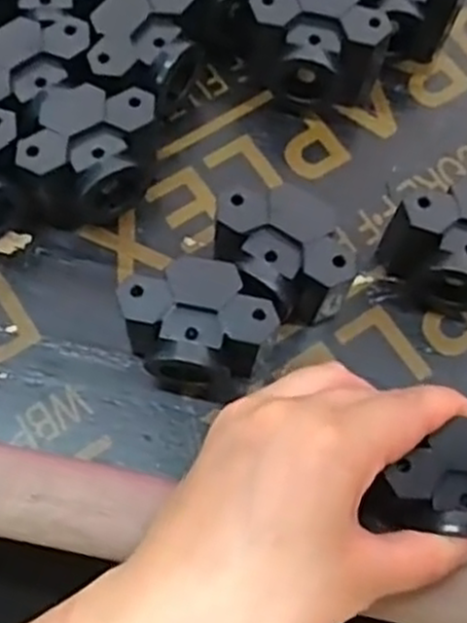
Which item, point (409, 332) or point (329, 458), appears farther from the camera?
point (409, 332)

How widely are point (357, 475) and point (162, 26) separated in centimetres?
20.2

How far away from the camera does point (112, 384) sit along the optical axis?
30.4 cm

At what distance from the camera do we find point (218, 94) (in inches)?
14.04

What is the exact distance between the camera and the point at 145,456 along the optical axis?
0.960 ft

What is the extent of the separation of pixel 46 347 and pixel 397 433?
0.486 ft

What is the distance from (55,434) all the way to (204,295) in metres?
0.082

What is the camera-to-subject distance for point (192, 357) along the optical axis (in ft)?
0.908

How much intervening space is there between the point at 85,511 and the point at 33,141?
142 mm

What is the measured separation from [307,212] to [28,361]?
12.5cm

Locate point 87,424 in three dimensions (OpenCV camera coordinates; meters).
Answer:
(-0.058, 0.045, 0.295)

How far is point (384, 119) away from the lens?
0.356 meters

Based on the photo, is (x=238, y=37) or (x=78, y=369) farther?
(x=238, y=37)

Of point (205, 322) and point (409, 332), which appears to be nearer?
point (205, 322)

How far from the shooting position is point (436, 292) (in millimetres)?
306

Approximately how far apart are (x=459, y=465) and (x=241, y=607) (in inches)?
3.56

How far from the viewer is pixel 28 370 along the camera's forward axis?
0.994 feet

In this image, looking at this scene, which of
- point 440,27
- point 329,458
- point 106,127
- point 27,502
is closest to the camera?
point 329,458

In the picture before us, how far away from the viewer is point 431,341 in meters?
0.317

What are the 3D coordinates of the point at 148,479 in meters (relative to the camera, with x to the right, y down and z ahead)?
(-0.033, 0.065, 0.288)

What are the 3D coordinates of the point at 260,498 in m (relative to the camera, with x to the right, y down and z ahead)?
(0.008, 0.056, 0.222)

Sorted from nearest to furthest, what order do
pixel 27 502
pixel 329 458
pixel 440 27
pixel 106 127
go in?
pixel 329 458
pixel 27 502
pixel 106 127
pixel 440 27

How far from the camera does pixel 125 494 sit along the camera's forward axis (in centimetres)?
28.1
